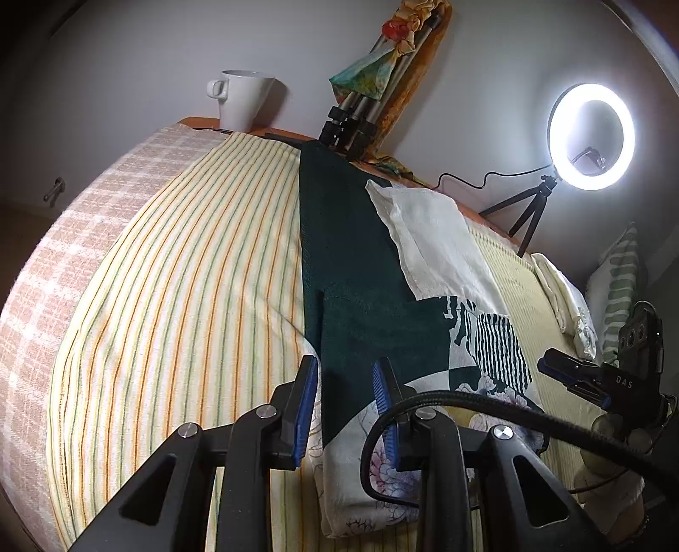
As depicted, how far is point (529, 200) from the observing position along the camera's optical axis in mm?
464

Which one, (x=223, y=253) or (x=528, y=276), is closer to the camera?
(x=223, y=253)

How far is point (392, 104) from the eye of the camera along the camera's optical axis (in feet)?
1.052

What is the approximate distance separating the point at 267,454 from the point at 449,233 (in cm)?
33.9

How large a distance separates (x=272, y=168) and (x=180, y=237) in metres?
0.149

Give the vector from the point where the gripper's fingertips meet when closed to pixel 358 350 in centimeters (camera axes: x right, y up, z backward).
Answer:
(1.1, -0.2, -3.7)

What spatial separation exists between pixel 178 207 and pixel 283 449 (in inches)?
8.38

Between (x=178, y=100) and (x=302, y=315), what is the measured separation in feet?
1.504

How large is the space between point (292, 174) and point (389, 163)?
8.39 inches

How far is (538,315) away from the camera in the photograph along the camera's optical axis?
344 millimetres

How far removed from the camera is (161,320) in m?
0.130

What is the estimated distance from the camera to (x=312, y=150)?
0.310 m

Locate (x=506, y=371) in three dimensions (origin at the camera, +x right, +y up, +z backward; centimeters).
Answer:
(16.3, -7.7, -21.4)

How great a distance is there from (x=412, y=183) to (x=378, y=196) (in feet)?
0.546

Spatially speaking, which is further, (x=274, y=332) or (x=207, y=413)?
(x=274, y=332)

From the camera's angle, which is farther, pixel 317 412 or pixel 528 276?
pixel 528 276

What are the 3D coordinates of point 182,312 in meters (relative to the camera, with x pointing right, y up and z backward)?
(-0.098, -0.012, -0.139)

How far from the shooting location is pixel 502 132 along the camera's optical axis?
1.186 ft

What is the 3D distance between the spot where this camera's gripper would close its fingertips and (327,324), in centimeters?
4.4

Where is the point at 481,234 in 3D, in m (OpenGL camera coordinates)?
(0.250, 0.105, -0.411)

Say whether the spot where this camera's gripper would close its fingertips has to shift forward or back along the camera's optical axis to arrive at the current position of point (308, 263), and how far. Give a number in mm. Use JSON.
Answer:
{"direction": "forward", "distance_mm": 66}

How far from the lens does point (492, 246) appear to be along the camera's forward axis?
1.355ft

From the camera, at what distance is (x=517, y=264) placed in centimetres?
43.0

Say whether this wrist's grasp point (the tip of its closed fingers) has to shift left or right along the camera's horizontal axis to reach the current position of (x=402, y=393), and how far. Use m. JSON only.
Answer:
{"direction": "right", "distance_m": 0.023}

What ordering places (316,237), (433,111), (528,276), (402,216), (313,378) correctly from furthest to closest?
(528,276) → (433,111) → (402,216) → (316,237) → (313,378)

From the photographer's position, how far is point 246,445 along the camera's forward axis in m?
0.061

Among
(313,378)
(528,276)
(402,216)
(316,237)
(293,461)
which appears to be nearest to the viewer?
(293,461)
